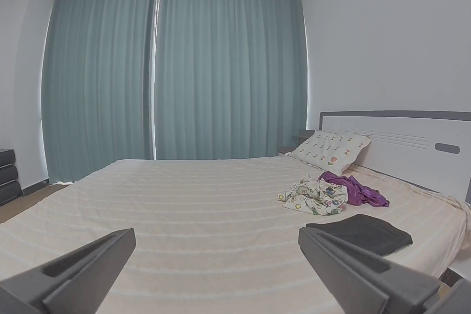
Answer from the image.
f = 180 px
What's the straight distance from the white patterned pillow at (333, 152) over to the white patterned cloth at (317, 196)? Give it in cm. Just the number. 69
